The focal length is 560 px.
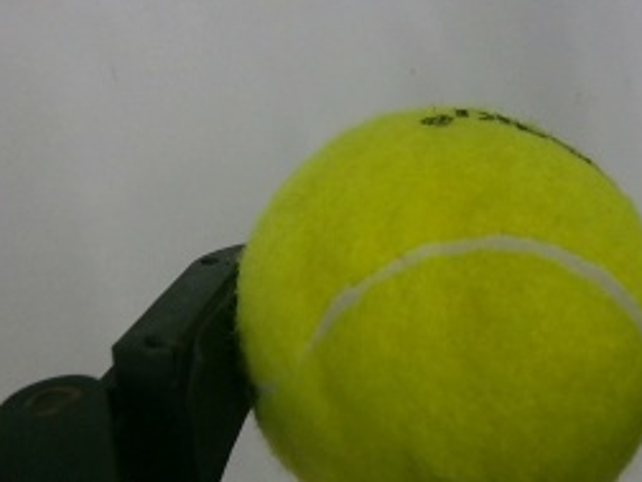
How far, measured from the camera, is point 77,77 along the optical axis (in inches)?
7.33

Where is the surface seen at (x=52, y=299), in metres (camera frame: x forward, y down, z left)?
(0.188, 0.019, 0.084)

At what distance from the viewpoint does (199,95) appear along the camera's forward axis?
18.8cm

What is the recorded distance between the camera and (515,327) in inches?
2.39

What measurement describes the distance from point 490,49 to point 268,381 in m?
0.162

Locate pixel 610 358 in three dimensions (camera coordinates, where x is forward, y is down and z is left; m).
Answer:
(0.062, 0.014, -0.035)

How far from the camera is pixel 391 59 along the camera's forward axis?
7.52 inches

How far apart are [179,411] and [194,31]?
0.150m

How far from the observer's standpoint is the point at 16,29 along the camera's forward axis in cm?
18.5

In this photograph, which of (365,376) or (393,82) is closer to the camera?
(365,376)

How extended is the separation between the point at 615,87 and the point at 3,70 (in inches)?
8.18

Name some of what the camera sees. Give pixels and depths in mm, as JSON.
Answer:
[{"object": "tennis ball", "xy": [454, 327], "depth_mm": 62}]

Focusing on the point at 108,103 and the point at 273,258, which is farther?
the point at 108,103

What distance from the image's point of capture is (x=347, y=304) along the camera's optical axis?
2.55 inches

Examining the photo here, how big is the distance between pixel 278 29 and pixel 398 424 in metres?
0.157

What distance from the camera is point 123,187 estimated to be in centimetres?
18.8

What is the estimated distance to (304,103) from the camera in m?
0.190
